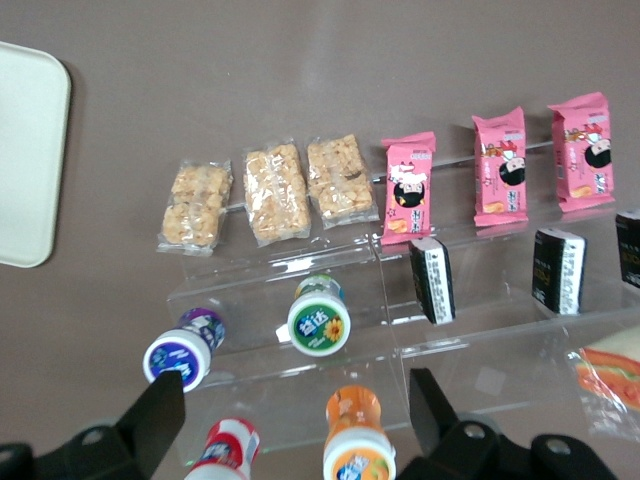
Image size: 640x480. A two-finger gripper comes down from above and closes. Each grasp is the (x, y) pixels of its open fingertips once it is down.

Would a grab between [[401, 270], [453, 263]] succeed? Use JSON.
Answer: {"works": true}

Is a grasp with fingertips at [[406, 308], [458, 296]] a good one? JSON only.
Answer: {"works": true}

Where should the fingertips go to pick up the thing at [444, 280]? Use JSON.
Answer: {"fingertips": [[404, 282], [454, 272]]}

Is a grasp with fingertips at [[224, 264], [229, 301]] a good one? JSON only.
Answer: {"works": true}

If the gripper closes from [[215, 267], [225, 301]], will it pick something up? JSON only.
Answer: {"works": true}

